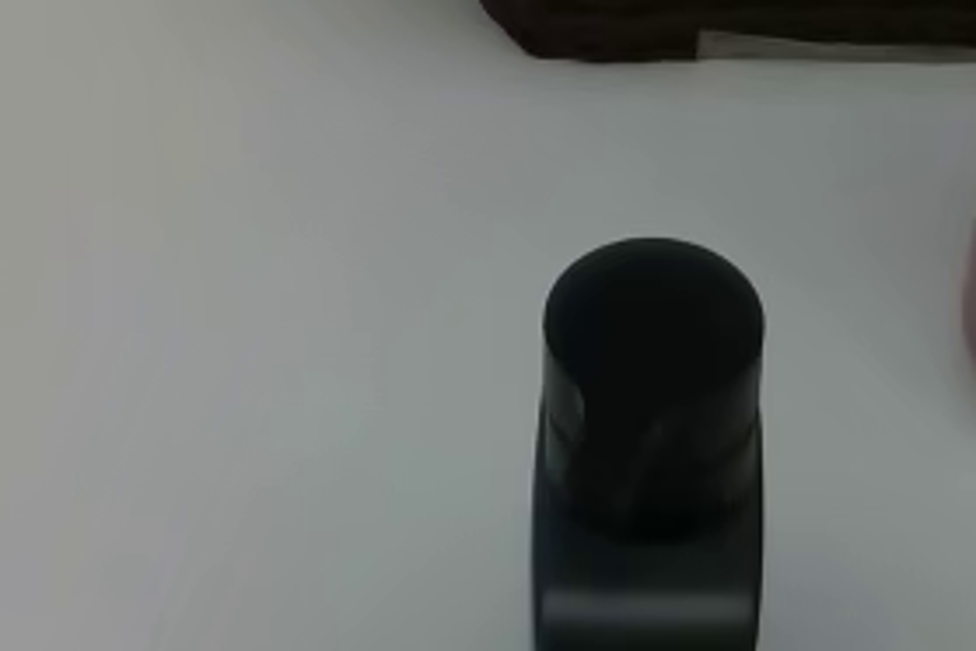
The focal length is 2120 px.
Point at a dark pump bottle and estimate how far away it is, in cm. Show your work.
Location: (652, 428)
Endpoints: (533, 580), (760, 580)
Apparent span = 760 - 533 = 227 px
Real span ~ 3.2 cm
Depth = focal length * real span / apparent span = 2120 * 3.2 / 227 = 29.9 cm
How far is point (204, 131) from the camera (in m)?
0.510
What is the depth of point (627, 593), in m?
0.296
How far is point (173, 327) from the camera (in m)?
0.473
